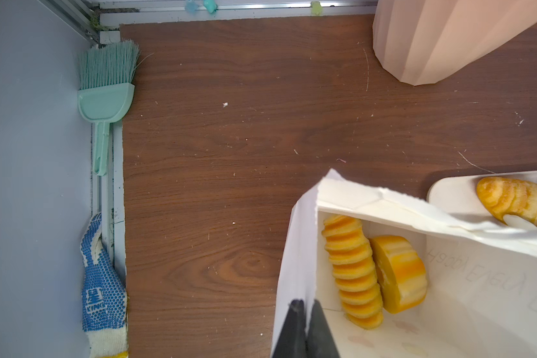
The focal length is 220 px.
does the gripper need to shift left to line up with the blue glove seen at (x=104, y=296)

Yes

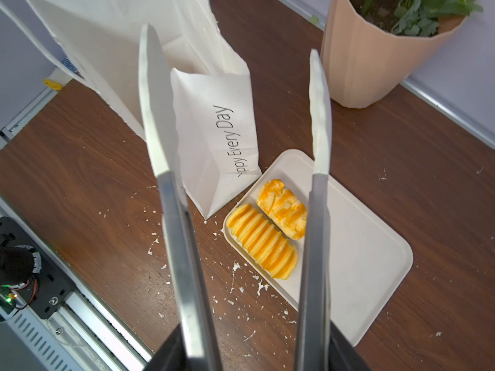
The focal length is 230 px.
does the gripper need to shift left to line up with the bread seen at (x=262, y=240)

No

